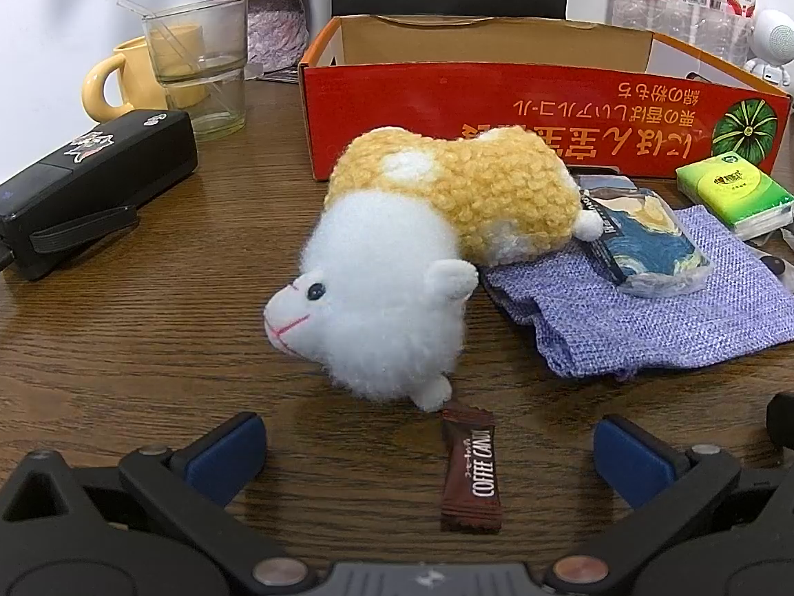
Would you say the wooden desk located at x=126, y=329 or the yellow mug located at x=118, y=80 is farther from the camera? The yellow mug.
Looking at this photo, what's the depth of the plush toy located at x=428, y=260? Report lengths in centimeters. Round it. 15 cm.
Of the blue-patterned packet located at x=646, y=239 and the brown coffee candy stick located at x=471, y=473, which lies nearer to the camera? The brown coffee candy stick.
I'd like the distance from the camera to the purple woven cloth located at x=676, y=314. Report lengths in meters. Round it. 0.19 m.
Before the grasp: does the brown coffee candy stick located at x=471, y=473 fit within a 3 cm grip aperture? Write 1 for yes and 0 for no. 1
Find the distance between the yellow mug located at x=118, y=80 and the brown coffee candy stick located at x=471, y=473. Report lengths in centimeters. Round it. 48 cm.
